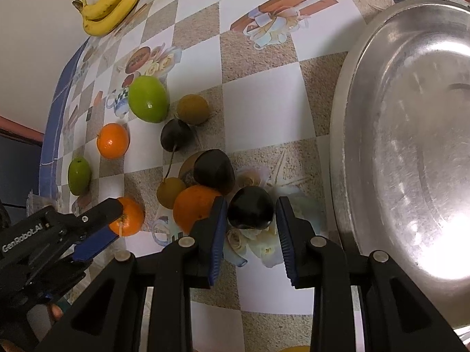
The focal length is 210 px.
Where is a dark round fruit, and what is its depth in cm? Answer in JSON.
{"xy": [176, 135], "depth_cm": 15.4}
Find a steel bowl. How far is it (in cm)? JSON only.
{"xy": [428, 130], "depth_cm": 10.0}
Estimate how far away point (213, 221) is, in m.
0.093
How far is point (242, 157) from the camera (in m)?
0.149
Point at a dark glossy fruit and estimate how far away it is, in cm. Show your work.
Position in the image: (250, 209)
Edges: (250, 228), (251, 185)
Apparent size = √((251 - 250)² + (228 - 185)²) = 43 px
Actual size ≈ 2.6 cm
Distance from the camera = focal length × actual size / apparent size = 210 × 2.6 / 43 = 12.7 cm
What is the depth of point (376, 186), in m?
0.107
